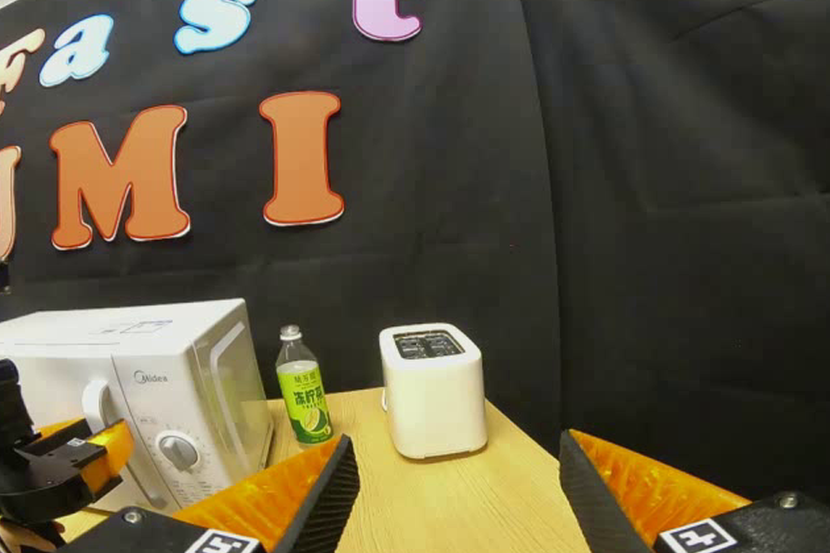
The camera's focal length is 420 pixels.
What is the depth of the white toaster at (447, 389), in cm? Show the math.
True size: about 12.6 cm
Opposite edges: (384, 395), (484, 387)
Apparent size = sqrt((484 - 384)^2 + (395 - 387)^2) = 100 px
Depth = focal length * true size / apparent size = 420 * 12.6 / 100 = 52.9 cm
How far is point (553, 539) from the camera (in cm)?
30.6
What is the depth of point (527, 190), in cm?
101.4
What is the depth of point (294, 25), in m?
0.813
